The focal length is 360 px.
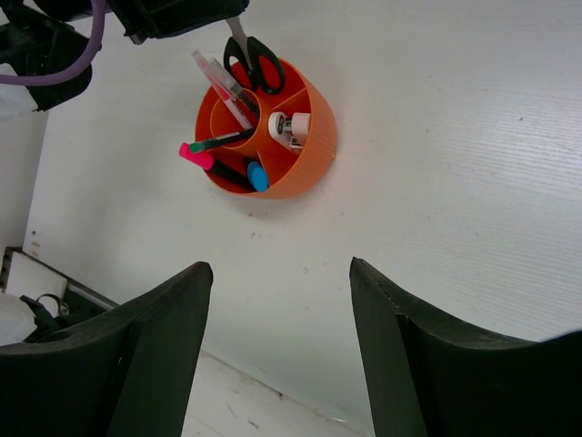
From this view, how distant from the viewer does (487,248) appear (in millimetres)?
358

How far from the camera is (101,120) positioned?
2.088 ft

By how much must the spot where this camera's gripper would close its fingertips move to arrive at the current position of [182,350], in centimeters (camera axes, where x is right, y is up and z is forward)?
(-2.9, -2.1, -3.8)

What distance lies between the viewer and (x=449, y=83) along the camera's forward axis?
0.381 meters

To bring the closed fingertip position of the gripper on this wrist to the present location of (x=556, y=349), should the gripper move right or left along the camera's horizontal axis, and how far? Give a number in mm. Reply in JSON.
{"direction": "right", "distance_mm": 33}

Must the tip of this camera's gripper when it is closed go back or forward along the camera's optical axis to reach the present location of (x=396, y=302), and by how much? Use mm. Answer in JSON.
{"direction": "back", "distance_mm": 55}

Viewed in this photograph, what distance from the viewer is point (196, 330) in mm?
127

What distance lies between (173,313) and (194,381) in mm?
471

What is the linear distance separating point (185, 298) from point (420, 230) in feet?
1.059

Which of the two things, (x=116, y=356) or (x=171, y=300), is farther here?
(x=171, y=300)

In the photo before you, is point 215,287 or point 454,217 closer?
point 454,217

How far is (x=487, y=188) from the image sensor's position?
36.0 centimetres

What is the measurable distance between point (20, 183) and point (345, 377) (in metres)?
0.737

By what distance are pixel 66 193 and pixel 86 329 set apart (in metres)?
0.709

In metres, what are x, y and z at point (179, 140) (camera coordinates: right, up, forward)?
(-0.173, 0.123, 0.549)

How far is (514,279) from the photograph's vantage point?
34.7 cm

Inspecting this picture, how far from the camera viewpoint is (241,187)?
1.360 feet

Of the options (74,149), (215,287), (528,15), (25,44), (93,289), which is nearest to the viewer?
(25,44)

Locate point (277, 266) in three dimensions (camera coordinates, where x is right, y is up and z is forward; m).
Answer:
(-0.019, -0.058, 0.463)

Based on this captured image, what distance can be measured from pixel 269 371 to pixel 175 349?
389mm

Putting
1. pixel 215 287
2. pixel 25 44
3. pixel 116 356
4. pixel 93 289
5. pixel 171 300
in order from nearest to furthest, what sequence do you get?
pixel 116 356, pixel 171 300, pixel 25 44, pixel 215 287, pixel 93 289

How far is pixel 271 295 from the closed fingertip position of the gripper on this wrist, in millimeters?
326

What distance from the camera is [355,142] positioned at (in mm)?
424

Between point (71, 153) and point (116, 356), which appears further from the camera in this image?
point (71, 153)

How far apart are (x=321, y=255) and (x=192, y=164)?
24.5 centimetres

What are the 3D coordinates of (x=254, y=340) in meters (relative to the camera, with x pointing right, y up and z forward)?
(-0.051, -0.157, 0.473)

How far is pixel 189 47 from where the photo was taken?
0.550m
